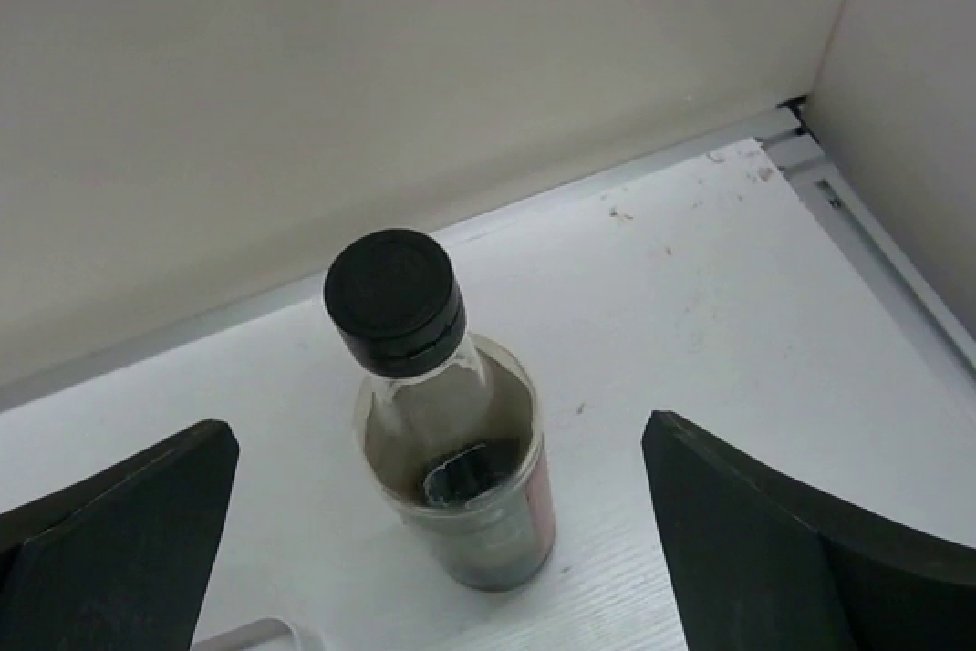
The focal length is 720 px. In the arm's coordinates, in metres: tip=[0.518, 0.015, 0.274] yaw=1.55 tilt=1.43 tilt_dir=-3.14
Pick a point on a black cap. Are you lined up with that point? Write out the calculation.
Black cap: at (391, 289)
Spot straight below the gripper: (533, 635)
Error right in the picture ~ -0.011 m
Error up in the picture ~ 0.035 m
Picture right, in the arm's axes = (cos(yaw), sin(yaw)) = (cos(1.55), sin(1.55)) = (0.021, 1.000)
Picture up, in the arm's axes = (-sin(yaw), cos(yaw)) = (-1.000, 0.021)
Move = error right * picture right + error up * picture up = -0.011 * (0.021, 1.000) + 0.035 * (-1.000, 0.021) = (-0.035, -0.010) m
New position = tip + move = (0.518, 0.015) + (-0.035, -0.010) = (0.483, 0.005) m
Length of the move = sqrt((-0.035)**2 + (-0.010)**2) = 0.036 m
Lined up (within 0.02 m)? 0.036 >= 0.02, so no
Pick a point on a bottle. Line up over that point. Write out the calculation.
Bottle: at (447, 429)
Spot straight below the gripper: (533, 635)
Error right in the picture ~ -0.009 m
Error up in the picture ~ 0.028 m
Picture right, in the arm's axes = (cos(yaw), sin(yaw)) = (cos(1.55), sin(1.55)) = (0.021, 1.000)
Picture up, in the arm's axes = (-sin(yaw), cos(yaw)) = (-1.000, 0.021)
Move = error right * picture right + error up * picture up = -0.009 * (0.021, 1.000) + 0.028 * (-1.000, 0.021) = (-0.028, -0.008) m
New position = tip + move = (0.518, 0.015) + (-0.028, -0.008) = (0.490, 0.007) m
Length of the move = sqrt((-0.028)**2 + (-0.008)**2) = 0.029 m
Lined up before moving (within 0.02 m)? 0.029 >= 0.02, so no
